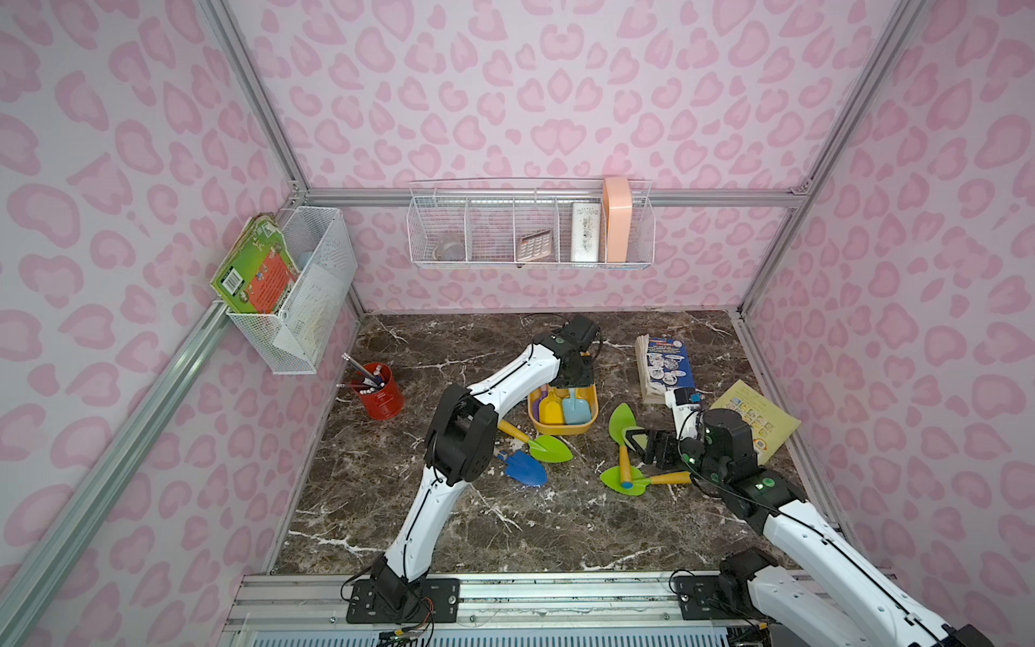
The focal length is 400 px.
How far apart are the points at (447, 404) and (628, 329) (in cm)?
73.5
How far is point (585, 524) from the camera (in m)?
0.842
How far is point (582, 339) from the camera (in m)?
0.802
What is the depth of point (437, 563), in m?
0.798
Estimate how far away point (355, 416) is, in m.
1.011
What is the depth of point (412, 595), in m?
0.647
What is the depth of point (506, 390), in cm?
62.4
